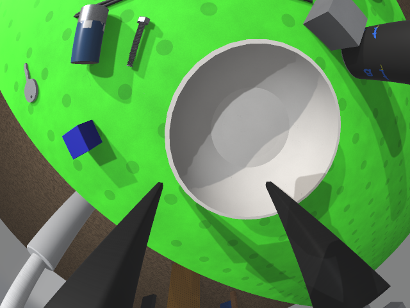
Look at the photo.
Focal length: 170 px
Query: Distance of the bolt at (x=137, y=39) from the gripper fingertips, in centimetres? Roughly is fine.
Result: Close to 13 cm.
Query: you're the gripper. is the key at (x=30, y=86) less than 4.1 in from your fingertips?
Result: no
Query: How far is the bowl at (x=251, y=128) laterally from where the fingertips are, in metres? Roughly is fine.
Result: Roughly 0.03 m right.
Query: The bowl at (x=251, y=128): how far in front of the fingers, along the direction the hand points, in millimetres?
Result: About 17 mm.
